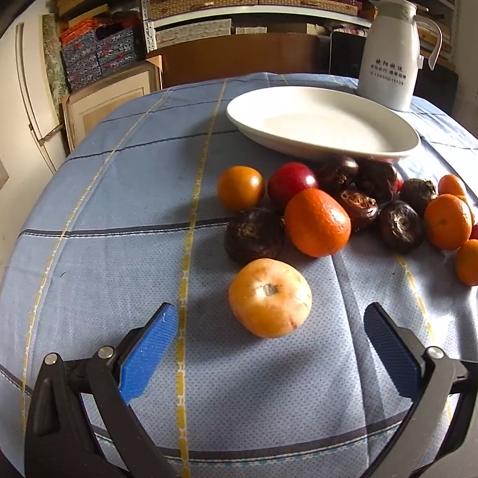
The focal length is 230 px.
**Across the image, toward the orange at 317,223, which way does the white jug need to go? Left or right?**
left

**Against the white plate at 300,121, is the orange at 317,223 farther from or nearer to the camera? Reply farther or closer.**
closer

**Direction in the image for moving the white jug to the orange at 317,223? Answer up or down.**
down

**If the white jug at 396,82 had to go to where the white plate at 300,121 is, what would the move be in the camera's left/right, up/down and forward/back directions?**
0.234 m to the left; 0.182 m down; 0.061 m back

**Is the width of the orange at 317,223 shorter than 0.08 m? True or false?**
true

